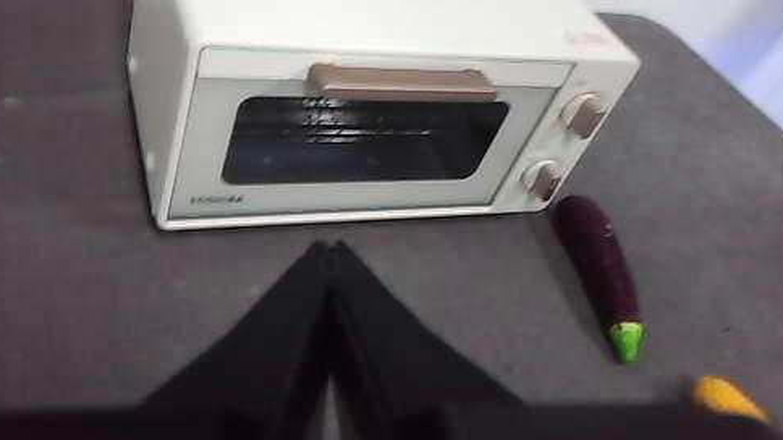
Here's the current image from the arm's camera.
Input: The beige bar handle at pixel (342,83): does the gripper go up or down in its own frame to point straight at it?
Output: down
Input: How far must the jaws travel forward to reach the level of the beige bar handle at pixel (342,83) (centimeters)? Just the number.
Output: 33.8
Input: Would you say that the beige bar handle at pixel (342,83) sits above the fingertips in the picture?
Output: yes
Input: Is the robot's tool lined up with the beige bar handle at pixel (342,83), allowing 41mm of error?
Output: no
